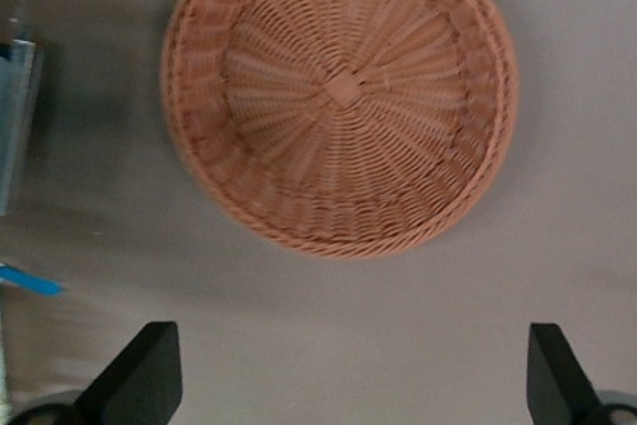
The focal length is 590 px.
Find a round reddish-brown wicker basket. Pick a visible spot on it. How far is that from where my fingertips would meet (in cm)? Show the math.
Where the fingertips would meet: at (358, 332), depth: about 16.3 cm
Round reddish-brown wicker basket: at (339, 66), depth: about 51.7 cm
Ahead = object depth - fingertip depth = 51.7 - 16.3 = 35.4 cm
Right of the fingertips: about -4.3 cm
Down from the fingertips: about -11.9 cm
Distance = sqrt(ahead^2 + right^2 + down^2) = sqrt(35.4^2 + (-4.3)^2 + (-11.9)^2) = 37.6 cm
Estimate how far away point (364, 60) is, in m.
0.51
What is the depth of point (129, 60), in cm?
54.1
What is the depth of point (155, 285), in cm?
61.4
